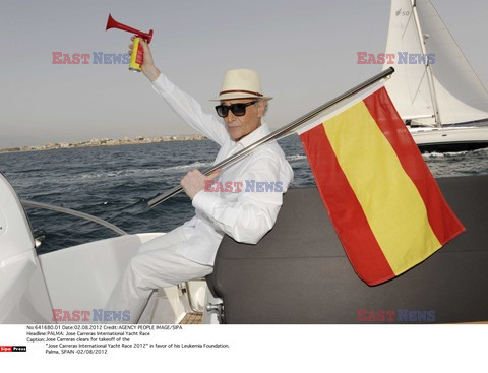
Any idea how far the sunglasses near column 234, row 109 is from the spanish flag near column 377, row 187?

0.93 m

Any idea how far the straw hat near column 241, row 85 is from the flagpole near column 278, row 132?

0.61 m

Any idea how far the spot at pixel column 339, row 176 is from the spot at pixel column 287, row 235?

0.31 m

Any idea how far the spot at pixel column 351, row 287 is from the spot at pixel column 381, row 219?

0.30 m

